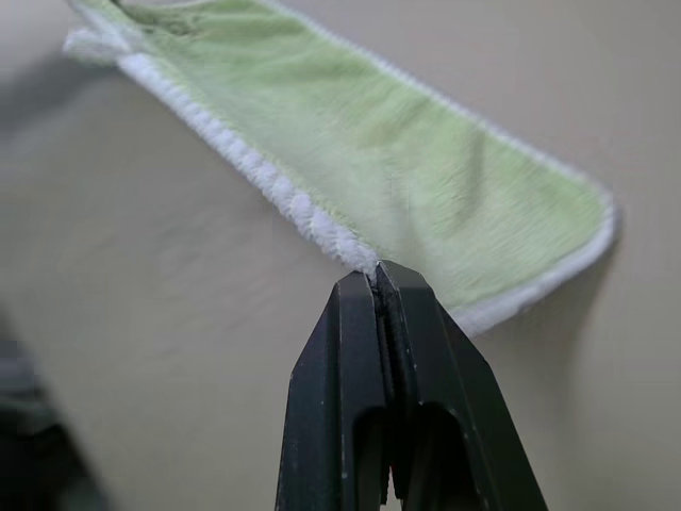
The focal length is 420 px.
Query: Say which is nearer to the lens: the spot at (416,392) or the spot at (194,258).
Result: the spot at (416,392)
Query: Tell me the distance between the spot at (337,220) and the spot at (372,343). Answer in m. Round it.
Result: 0.05 m
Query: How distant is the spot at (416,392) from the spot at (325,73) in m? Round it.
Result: 0.29 m
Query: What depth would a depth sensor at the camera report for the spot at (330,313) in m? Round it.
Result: 0.07 m
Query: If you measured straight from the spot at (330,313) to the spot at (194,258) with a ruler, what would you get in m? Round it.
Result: 0.21 m
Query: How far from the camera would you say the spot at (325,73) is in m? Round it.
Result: 0.31 m
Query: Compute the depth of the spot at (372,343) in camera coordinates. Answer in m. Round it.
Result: 0.07 m
